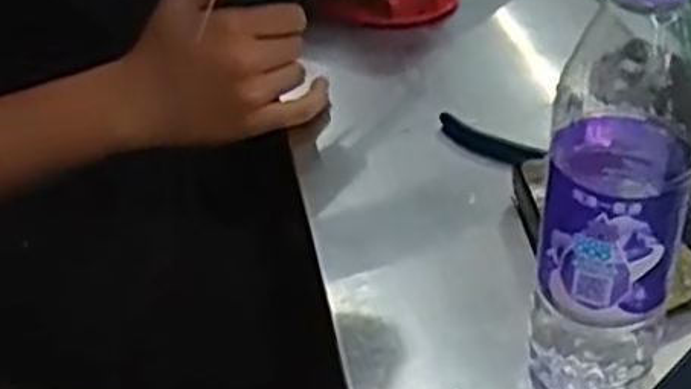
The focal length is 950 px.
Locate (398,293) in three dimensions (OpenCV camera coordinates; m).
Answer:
(0.051, 0.093, 0.893)

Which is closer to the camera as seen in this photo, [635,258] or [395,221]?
[635,258]

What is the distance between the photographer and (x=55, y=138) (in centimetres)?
67.7

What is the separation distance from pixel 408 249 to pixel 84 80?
1.090ft

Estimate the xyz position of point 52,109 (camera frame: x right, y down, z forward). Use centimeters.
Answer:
(-19.9, -5.8, 66.8)

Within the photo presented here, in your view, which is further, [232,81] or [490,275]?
[490,275]

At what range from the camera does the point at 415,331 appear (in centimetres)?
91.9

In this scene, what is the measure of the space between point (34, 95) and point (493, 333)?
483mm

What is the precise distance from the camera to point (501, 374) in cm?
93.9

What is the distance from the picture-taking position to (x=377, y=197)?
0.82m

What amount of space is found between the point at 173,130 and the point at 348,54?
21.3 cm

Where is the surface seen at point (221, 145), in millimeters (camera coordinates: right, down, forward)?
(-86, -34, 676)

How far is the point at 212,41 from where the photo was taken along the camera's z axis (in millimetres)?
647

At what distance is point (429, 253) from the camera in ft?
2.85

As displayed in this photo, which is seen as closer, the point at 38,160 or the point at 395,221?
the point at 38,160

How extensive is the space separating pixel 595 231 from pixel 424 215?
1.458 feet

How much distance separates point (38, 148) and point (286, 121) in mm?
171

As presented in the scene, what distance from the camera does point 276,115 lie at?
0.67 metres

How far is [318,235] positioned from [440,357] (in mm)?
194

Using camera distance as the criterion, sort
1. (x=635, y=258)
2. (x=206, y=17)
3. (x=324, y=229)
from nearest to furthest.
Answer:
(x=635, y=258) < (x=206, y=17) < (x=324, y=229)

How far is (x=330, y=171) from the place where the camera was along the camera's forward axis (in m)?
0.80

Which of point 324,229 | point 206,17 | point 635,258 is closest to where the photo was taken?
point 635,258

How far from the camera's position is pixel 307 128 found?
0.68 meters
